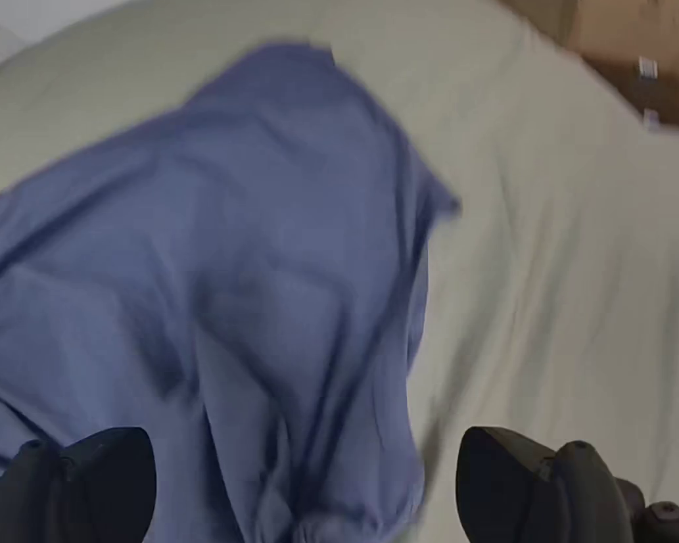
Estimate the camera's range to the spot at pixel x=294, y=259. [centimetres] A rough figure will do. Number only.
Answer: 25
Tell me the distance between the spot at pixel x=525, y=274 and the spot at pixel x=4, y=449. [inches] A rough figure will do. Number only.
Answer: 15
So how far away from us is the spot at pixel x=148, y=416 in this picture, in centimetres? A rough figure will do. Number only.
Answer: 19
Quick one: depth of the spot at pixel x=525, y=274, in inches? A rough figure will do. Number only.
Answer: 9
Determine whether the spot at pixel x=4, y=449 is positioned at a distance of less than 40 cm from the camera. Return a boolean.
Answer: true
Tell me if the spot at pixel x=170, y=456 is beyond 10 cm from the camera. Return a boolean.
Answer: true
